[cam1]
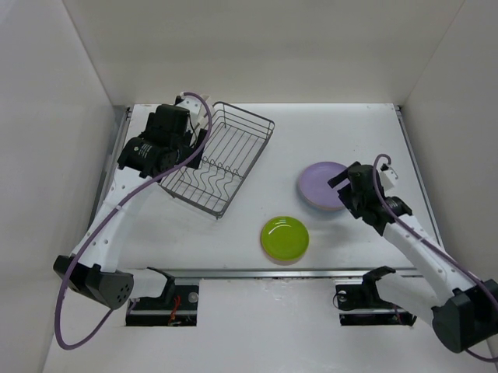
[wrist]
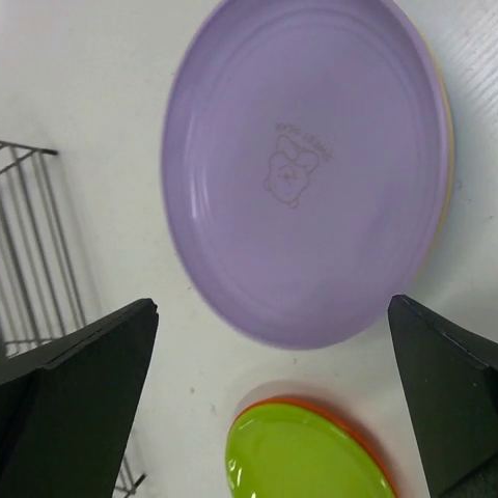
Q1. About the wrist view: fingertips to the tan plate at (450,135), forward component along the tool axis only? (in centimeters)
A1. 8.7

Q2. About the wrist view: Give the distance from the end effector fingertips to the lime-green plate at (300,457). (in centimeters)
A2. 20.2

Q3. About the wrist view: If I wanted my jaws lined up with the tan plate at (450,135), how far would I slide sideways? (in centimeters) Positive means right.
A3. +8.5

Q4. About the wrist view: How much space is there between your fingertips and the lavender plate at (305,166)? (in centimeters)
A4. 13.0

